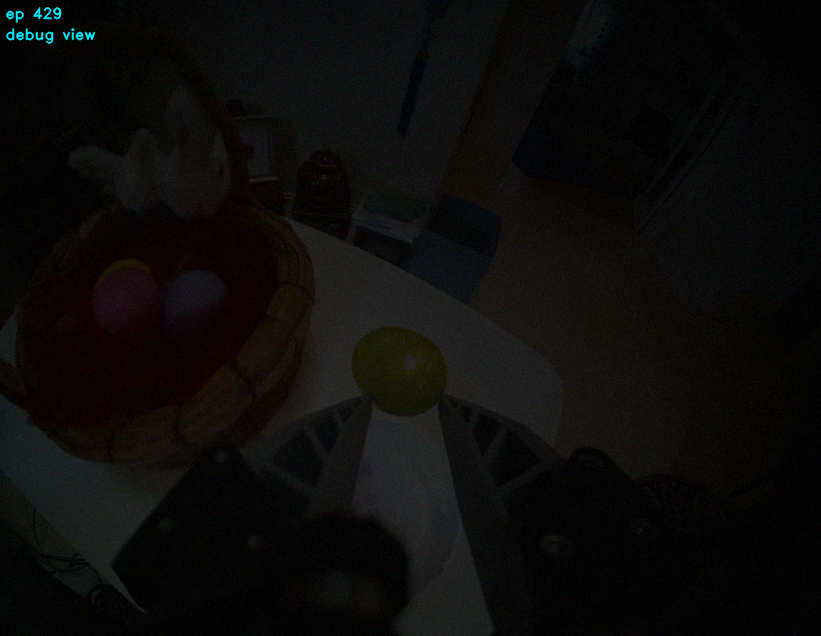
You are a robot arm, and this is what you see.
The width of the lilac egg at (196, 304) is 4.3 cm.
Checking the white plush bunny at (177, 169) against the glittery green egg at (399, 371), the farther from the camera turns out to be the white plush bunny.
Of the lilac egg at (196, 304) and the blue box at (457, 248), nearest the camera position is the lilac egg.
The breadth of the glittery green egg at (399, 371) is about 3.8 cm.
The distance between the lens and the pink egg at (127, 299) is 15.4 cm.
